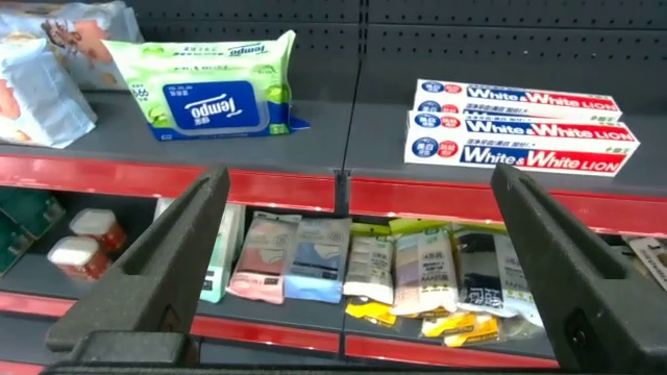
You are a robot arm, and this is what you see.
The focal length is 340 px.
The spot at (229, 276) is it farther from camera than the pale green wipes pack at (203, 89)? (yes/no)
Yes
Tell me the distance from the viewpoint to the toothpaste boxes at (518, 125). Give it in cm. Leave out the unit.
33.1
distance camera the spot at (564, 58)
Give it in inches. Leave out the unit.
20.4
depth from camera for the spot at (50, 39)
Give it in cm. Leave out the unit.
44.1
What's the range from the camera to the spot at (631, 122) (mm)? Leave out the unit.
404
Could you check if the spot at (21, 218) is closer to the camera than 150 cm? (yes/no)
Yes
